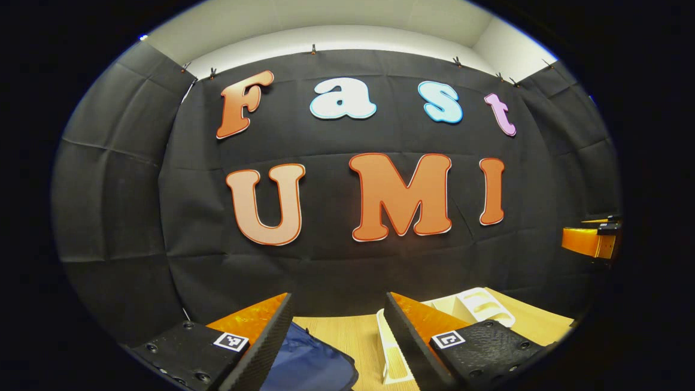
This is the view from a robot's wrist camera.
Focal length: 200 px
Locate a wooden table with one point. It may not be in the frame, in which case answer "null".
<360, 341>
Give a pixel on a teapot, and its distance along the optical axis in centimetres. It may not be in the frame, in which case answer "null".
null
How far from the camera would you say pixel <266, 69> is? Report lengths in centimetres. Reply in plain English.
Measured from the camera, pixel <266, 69> is 76.3cm away.
